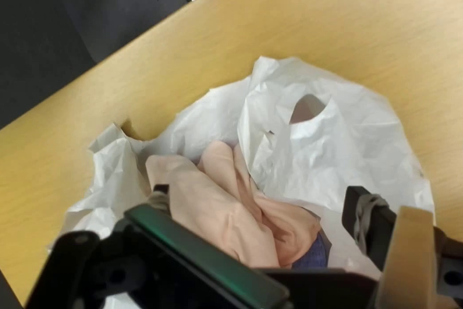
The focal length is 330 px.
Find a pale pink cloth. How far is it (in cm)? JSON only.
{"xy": [233, 214], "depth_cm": 32.4}
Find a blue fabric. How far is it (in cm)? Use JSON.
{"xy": [314, 259], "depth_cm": 35.6}
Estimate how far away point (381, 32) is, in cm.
32.0
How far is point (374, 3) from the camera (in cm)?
31.5
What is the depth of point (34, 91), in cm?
162.8
